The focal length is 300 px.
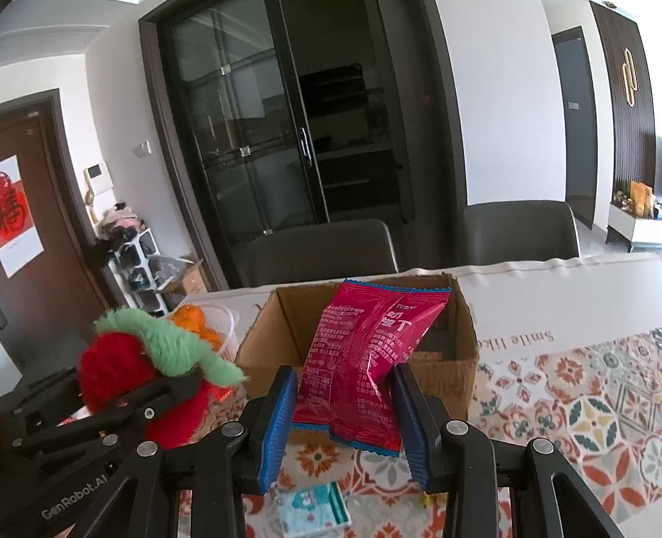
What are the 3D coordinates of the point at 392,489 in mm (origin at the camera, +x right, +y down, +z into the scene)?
(66, 239, 253)

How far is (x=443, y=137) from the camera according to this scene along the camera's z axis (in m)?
1.384

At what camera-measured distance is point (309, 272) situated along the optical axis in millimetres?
722

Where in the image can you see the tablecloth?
(627, 397)

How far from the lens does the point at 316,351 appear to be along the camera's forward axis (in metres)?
0.116

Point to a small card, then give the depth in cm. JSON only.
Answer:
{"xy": [312, 508], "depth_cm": 22.7}

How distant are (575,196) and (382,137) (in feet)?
7.621

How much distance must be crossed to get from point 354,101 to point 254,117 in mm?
1967

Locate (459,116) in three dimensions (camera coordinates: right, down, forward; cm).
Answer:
(57.9, -71.9, 114.1)

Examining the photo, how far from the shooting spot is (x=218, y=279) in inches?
72.30

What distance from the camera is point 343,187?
3258mm

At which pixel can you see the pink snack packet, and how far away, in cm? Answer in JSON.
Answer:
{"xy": [367, 349], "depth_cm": 10.5}

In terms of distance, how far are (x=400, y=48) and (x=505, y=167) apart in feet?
2.719

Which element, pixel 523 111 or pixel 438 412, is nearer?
pixel 438 412

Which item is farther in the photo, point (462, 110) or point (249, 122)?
point (249, 122)

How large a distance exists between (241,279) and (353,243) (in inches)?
53.85

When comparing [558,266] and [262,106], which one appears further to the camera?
[262,106]

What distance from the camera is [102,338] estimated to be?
0.114 meters

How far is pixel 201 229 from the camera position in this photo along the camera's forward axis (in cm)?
169.2

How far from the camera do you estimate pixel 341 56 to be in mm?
1544
